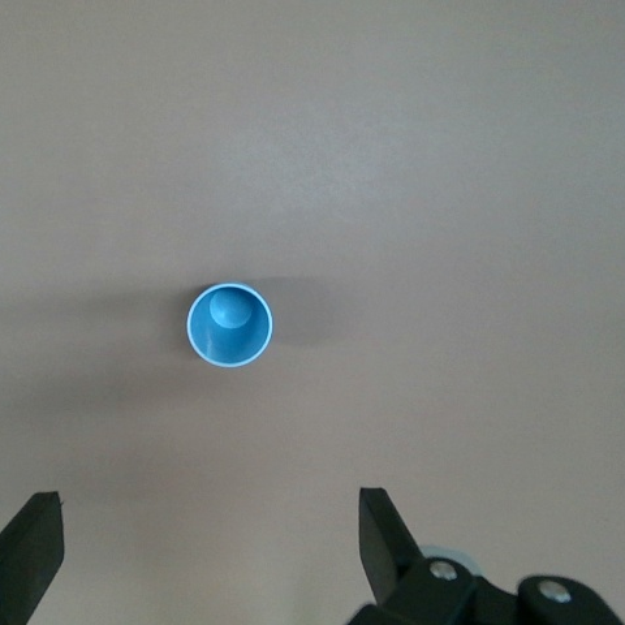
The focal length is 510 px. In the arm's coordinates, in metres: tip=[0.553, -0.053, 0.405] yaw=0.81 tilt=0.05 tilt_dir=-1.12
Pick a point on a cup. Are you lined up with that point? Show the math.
Cup: at (231, 318)
Going straight down, the gripper lands at: (237, 310)
Gap right in the picture ≈ -0.007 m
Gap up in the picture ≈ -0.010 m
Picture right, in the arm's axes = (cos(yaw), sin(yaw)) = (cos(0.81), sin(0.81)) = (0.689, 0.724)
Picture up, in the arm's axes = (-sin(yaw), cos(yaw)) = (-0.724, 0.689)
Move = gap right * picture right + gap up * picture up = -0.007 * (0.689, 0.724) + (-0.010) * (-0.724, 0.689) = (0.002, -0.012) m
Goal = tip + move = (0.553, -0.053) + (0.002, -0.012) = (0.555, -0.065) m
Distance to move = sqrt(0.002^2 + (-0.012)^2) = 0.012 m
Lined up (within 0.02 m)? 0.012 < 0.02, so yes
